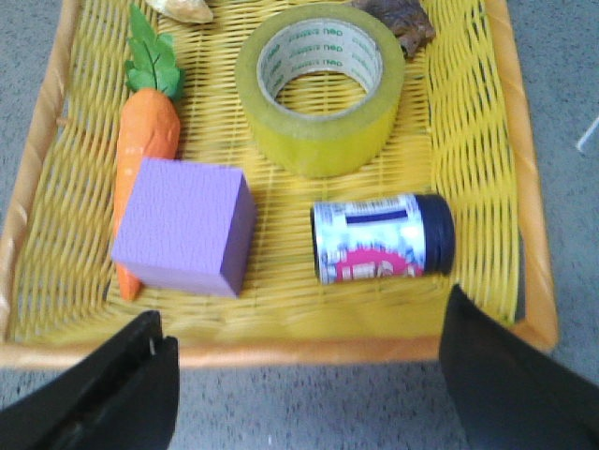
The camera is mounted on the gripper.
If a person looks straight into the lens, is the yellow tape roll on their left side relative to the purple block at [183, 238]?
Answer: yes
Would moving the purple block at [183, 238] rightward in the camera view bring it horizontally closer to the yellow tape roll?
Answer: yes
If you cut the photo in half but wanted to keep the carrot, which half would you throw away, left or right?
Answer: right
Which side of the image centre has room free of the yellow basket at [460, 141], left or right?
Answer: left
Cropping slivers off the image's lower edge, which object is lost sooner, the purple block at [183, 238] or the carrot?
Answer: the purple block
